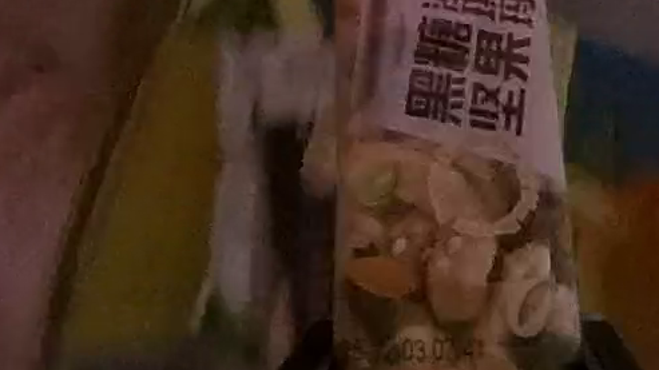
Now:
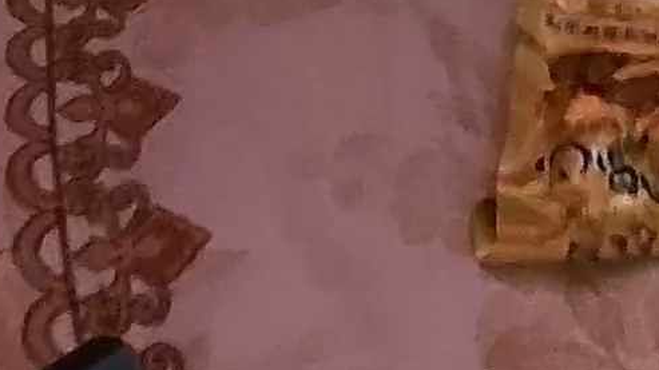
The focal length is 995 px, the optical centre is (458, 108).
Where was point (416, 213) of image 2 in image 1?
out of view
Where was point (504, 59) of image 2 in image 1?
out of view
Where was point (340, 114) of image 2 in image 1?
out of view
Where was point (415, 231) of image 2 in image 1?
out of view
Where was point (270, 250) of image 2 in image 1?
out of view
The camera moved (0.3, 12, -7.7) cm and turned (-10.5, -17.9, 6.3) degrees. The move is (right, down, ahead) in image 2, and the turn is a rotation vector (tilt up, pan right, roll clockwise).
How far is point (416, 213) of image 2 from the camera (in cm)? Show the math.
Match in image 1: out of view, so can't triangulate
Depth ≈ 26.2 cm
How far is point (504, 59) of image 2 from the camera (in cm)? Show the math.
Match in image 1: out of view, so can't triangulate
Depth ≈ 30.0 cm
